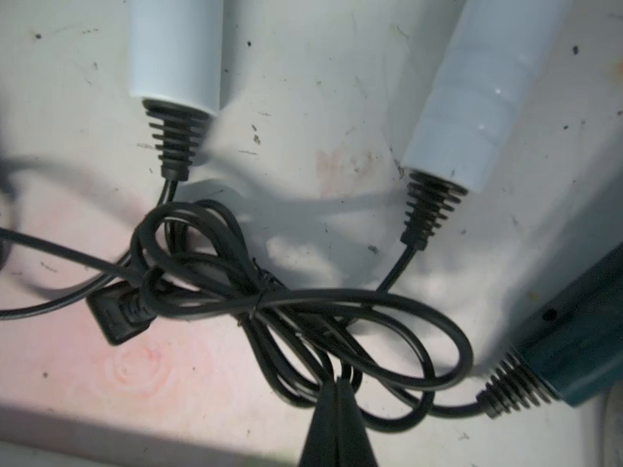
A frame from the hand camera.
Robot self-check: advance 2.3 inches in gripper direction; still short of the plug seen at <118, 315>?
=> No.
Robot self-check: advance 0.2 inches in gripper direction; still short of the dark green blow dryer seen at <608, 323>?
=> Yes.
Shift the hand to face the plug seen at <118, 315>: how much over and up or down?
=> Left: 3.9 inches and up: 0.1 inches.
Side of the dark green blow dryer seen at <608, 323> with respect to the end effector: left or right?
=> Right.
